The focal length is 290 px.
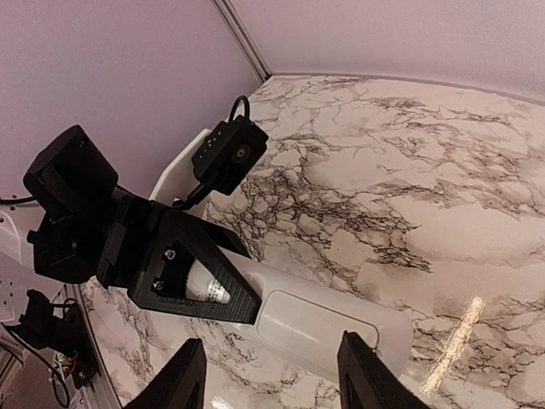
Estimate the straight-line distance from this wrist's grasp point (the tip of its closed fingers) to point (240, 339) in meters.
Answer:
0.25

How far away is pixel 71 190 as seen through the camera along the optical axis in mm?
192

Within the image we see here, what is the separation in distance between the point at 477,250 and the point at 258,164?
1.195 ft

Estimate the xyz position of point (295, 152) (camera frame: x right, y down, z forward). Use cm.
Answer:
(5.0, -8.3, 47.7)

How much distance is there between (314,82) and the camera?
602 millimetres

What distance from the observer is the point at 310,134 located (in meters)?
0.49

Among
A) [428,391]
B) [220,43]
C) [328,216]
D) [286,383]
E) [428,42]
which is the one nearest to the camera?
[428,391]

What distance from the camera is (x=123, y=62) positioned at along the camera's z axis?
1.791ft

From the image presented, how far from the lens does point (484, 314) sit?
20.6 centimetres

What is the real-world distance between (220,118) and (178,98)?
0.13 m

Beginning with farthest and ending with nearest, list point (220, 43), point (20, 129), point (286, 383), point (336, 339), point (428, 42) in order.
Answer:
point (220, 43)
point (20, 129)
point (428, 42)
point (286, 383)
point (336, 339)

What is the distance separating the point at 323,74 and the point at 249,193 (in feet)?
1.14

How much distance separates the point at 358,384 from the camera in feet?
0.24

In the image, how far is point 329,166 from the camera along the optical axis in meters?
0.42

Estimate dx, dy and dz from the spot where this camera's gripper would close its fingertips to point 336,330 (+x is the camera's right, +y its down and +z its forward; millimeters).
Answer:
(30, 7, 29)

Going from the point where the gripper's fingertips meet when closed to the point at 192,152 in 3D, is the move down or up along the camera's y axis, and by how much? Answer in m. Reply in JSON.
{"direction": "up", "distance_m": 0.086}

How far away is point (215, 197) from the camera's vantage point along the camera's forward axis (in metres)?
0.51

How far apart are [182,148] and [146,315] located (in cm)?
43.4

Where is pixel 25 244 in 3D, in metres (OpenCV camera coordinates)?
(-0.231, 0.041, 0.214)

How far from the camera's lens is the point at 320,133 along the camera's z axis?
1.567 feet

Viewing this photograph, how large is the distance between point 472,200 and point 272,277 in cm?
26.6

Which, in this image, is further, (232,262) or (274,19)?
(274,19)

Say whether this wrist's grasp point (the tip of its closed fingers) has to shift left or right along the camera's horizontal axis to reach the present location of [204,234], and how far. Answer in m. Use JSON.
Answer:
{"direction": "left", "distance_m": 0.038}

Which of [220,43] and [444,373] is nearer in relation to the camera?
[444,373]

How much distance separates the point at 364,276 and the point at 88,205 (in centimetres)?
27.3

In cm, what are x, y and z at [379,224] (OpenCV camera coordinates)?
(13.2, 2.6, 32.4)

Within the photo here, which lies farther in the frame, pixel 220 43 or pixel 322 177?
pixel 220 43
